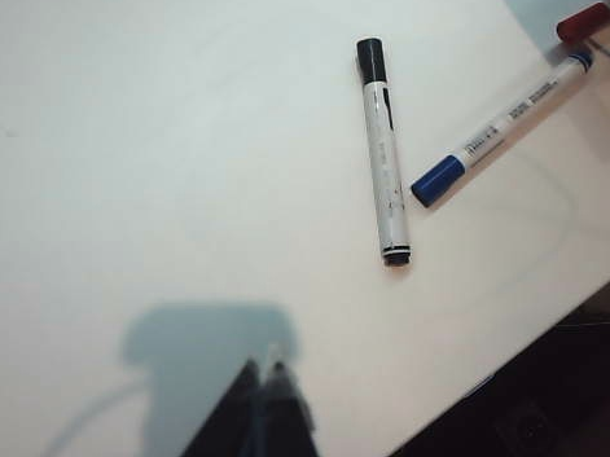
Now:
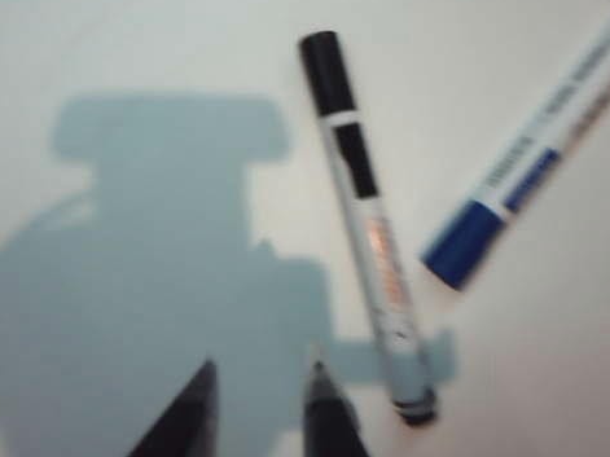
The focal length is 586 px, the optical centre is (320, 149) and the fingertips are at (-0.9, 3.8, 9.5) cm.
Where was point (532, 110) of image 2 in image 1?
[500, 114]
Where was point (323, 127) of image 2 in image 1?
[365, 90]
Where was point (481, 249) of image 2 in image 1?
[449, 185]
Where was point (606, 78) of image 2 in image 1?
[548, 102]
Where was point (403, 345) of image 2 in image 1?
[394, 212]
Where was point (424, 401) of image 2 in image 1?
[403, 247]
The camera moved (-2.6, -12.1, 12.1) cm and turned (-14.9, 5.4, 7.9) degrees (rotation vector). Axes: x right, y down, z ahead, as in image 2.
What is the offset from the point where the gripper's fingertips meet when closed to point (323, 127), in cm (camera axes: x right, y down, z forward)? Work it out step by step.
In image 1: (365, 90)
Lens distortion: small
Corrected for the turn = (365, 90) rotated by (14.9, -5.4, -7.9) degrees = (291, -73)
Disparity in y = -73 - 127 = -200 px
Pixels from centre = -73 - 149 = -222 px
Depth = (focal length × move down - pixels from centre × move ahead) / disparity = (586 × (-12.1) - (-222) × 12.1) / (-200) = (-7090.6 - (-2686.2)) / (-200) = -4404.4 / (-200) = 22.0 cm
Right of the camera = (x - centre x) × depth / focal length = (323 - 320) × 22.0 / 586 = 0.1 cm
Down from the camera = (y - centre y) × depth / focal length = (127 - 149) × 22.0 / 586 = -0.8 cm
Offset = (right, down, depth) - fingertips = (0.1, -0.8, 22.0) - (-0.9, 3.8, 9.5) = (1.0, -4.6, 12.5) cm
Would the fingertips close on that exact spot? no
